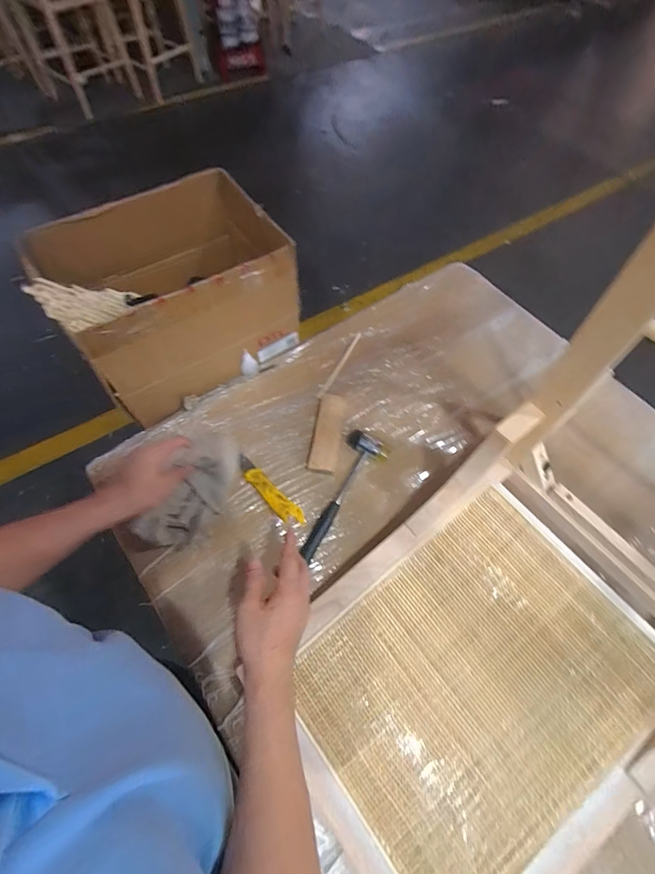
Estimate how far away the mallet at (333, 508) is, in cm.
69.4
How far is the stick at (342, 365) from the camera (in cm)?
84.5
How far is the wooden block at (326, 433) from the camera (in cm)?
76.2
